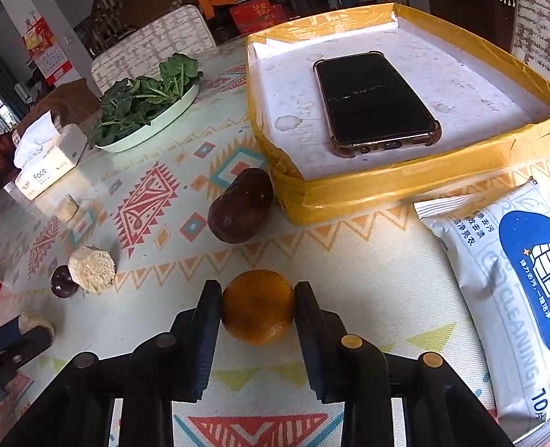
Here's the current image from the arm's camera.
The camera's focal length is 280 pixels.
Does the camera see the point at [257, 249] from a shorter distance than the patterned tabletop @ [371, 262]? Answer in JSON.
Answer: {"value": false}
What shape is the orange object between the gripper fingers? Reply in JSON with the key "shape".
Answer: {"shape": "round"}
Seen from the camera, which is farther off, the yellow box @ [407, 181] or the point at [210, 322]? Answer in JSON.
Answer: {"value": "yellow box @ [407, 181]"}
What is the direct line distance between the yellow box @ [407, 181] and the patterned tabletop @ [371, 262] (millimeters)? Answer in JSON.
Answer: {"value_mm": 44}
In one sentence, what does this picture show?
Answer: The picture shows a black gripper around an orange fruit on a patterned table, with a phone in a yellow-edged box, a packet and leafy greens around it.
i need the depth for the point at [308, 278]
I need it in millimeters. Answer in JSON.
Answer: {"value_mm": 138}
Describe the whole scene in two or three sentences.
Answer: A black two-fingered gripper is positioned around a round orange fruit on a table with a colourful geometric pattern. Nearby are a dark, glossy oval item, a yellow-edged box with a black phone in it, and a white and blue packet. Farther back are leafy greens in a white dish and a white box with tissue sticking out of it.
